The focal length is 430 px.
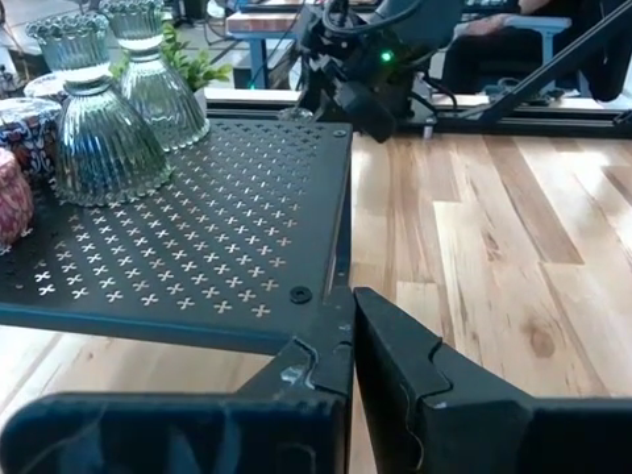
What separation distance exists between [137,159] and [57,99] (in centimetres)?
9.6

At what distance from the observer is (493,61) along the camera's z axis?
1557 millimetres

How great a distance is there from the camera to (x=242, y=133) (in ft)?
1.08

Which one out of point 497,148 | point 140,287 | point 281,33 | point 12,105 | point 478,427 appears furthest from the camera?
point 281,33

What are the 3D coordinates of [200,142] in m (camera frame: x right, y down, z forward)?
(-0.085, -0.069, 0.315)

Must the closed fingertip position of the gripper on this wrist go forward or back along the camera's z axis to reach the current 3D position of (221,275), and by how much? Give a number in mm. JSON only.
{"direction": "forward", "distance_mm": 85}

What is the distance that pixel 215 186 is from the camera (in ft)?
0.86

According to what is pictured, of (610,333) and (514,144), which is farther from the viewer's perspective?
(514,144)

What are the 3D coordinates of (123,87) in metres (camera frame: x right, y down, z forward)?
(-0.130, -0.101, 0.287)

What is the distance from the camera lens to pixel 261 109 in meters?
0.71

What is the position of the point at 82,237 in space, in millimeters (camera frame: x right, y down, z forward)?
(-121, 0, 219)

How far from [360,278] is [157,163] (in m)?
0.21

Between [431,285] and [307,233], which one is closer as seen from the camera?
[307,233]

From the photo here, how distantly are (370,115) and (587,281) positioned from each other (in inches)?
10.06

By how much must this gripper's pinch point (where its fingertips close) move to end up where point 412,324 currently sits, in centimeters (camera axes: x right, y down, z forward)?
(0.9, -0.4, -2.8)

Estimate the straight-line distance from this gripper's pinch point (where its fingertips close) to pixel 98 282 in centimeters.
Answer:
13.5

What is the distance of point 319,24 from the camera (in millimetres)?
422

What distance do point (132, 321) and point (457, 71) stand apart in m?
1.67

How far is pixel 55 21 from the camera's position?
0.23 metres

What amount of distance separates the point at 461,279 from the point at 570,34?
1502 mm

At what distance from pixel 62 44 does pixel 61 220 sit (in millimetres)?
92

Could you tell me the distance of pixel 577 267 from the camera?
0.41m

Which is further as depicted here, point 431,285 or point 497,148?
point 497,148

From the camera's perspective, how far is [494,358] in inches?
12.65

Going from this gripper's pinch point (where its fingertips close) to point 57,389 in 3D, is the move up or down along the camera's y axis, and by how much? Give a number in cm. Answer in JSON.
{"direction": "down", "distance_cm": 8.9}

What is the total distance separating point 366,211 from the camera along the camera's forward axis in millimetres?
491

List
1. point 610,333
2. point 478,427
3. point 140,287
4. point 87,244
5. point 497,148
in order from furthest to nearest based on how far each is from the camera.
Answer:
1. point 497,148
2. point 610,333
3. point 87,244
4. point 140,287
5. point 478,427
